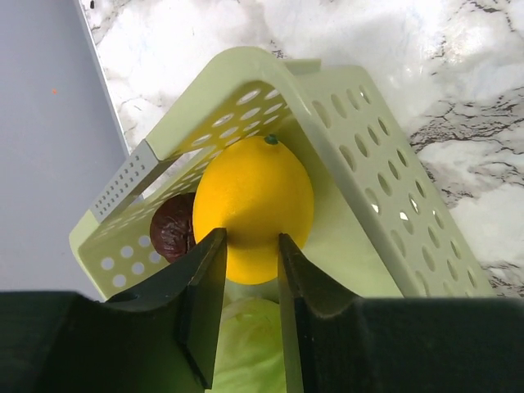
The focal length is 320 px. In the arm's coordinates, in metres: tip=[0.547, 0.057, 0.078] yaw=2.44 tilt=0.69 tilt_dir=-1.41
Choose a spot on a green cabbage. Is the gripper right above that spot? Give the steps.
Green cabbage: at (250, 355)
Going straight down, the gripper lands at: (250, 240)
Gap right in the picture ≈ 0.000 m
Gap up in the picture ≈ -0.075 m
Picture right, in the arm's axes = (cos(yaw), sin(yaw)) = (cos(2.44), sin(2.44)) = (-0.764, 0.645)
Picture up, in the arm's axes = (-sin(yaw), cos(yaw)) = (-0.645, -0.764)
Move = gap right × picture right + gap up × picture up = 0.000 × (-0.764, 0.645) + (-0.075) × (-0.645, -0.764) = (0.048, 0.057) m
Target = tip + move = (0.547, 0.057) + (0.048, 0.057) = (0.595, 0.114) m
Length of the move = √(0.048² + 0.057²) = 0.075 m
Lined up (within 0.02 m)? 0.075 ≥ 0.02, so no
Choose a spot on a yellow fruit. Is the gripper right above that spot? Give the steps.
Yellow fruit: at (255, 190)
Going straight down, the gripper lands at: (250, 240)
Gap right in the picture ≈ -0.001 m
Gap up in the picture ≈ 0.023 m
Picture right, in the arm's axes = (cos(yaw), sin(yaw)) = (cos(2.44), sin(2.44)) = (-0.764, 0.645)
Picture up, in the arm's axes = (-sin(yaw), cos(yaw)) = (-0.645, -0.764)
Move = gap right × picture right + gap up × picture up = -0.001 × (-0.764, 0.645) + 0.023 × (-0.645, -0.764) = (-0.014, -0.018) m
Target = tip + move = (0.547, 0.057) + (-0.014, -0.018) = (0.533, 0.039) m
Length of the move = √((-0.014)² + (-0.018)²) = 0.023 m
Lined up (within 0.02 m)? 0.023 ≥ 0.02, so no
